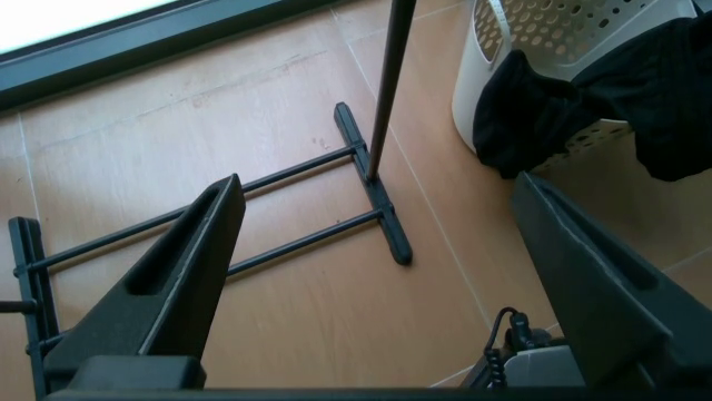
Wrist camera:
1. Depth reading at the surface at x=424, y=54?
Approx. 96.9 cm.
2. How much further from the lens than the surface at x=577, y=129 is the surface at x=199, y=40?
Approx. 40.4 cm.
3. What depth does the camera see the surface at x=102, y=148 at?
Approx. 87.1 cm.
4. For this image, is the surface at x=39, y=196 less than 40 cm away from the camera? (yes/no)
No.
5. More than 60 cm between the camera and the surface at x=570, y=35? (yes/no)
Yes.
